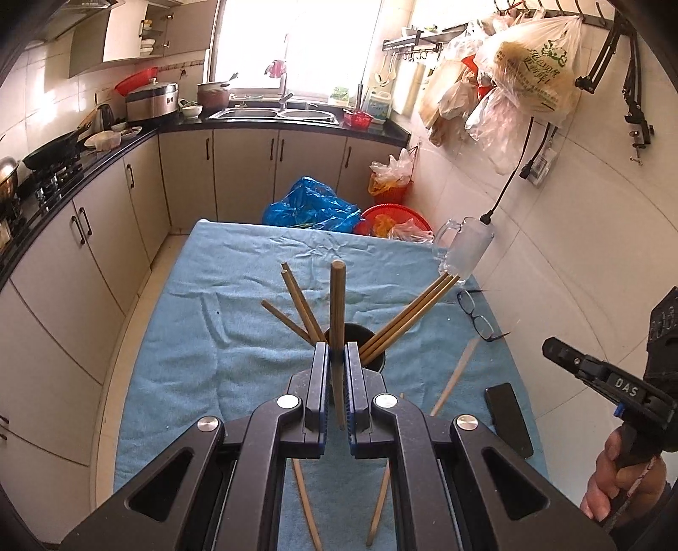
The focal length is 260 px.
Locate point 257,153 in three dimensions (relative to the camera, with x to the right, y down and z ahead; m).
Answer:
(-0.436, -0.705, 1.248)

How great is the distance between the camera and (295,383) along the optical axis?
0.092 m

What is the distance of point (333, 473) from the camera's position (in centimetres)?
26.8

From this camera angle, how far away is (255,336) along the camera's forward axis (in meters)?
0.389

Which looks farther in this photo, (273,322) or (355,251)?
(355,251)

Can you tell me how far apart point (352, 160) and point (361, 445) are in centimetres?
147.5

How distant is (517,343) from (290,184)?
1.348m

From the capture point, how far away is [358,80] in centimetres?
146.1

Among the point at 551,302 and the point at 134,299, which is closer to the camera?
the point at 551,302

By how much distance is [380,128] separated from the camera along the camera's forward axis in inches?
54.82

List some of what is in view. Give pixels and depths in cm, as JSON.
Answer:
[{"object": "blue cloth", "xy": [212, 318], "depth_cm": 39.1}, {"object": "black utensil holder", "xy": [379, 360], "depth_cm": 29.7}]

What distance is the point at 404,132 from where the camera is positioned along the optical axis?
50.96 inches

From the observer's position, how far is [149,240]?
47.93 inches

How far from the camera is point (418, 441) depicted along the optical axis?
6.0cm

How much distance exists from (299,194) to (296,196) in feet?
0.047

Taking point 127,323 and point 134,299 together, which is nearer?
point 127,323

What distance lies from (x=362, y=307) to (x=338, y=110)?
159.9 centimetres

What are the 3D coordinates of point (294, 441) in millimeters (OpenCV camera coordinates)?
(-13, 48, 68)
